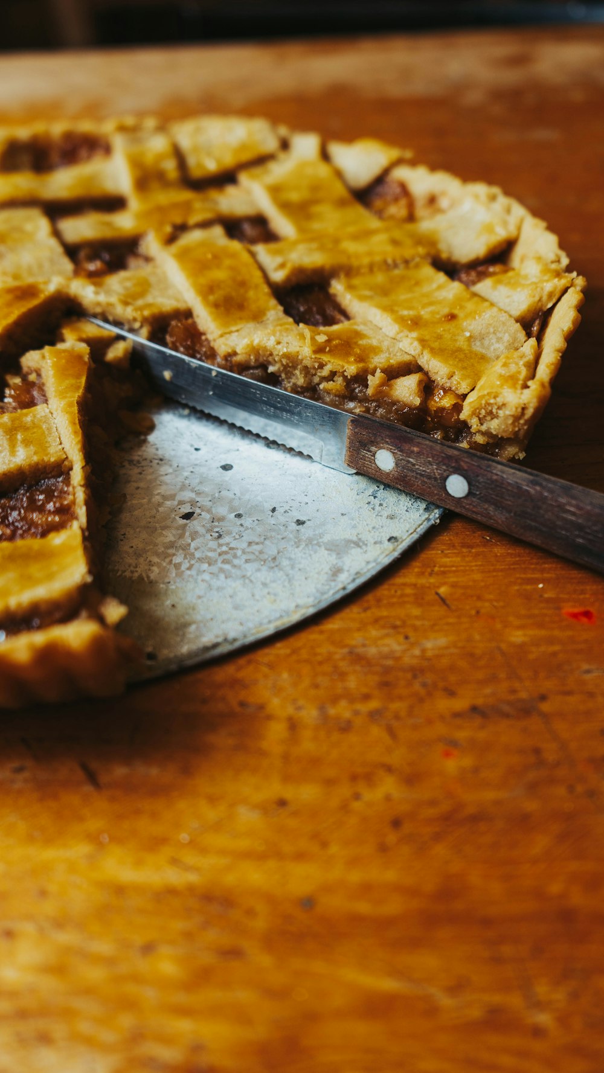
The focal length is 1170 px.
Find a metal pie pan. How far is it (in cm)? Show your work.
Position in the image: (241, 538)
Edge pixels: (106, 557), (441, 512)
Size in pixels = √((441 − 106)² + (557 − 512)²) = 338 px
Actual size ≈ 13.5 cm
Depth = focal length × actual size / size in pixels = 1170 × 13.5 / 338 = 46.7 cm
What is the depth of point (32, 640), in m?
0.401
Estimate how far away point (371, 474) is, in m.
0.484
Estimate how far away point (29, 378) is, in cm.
52.0
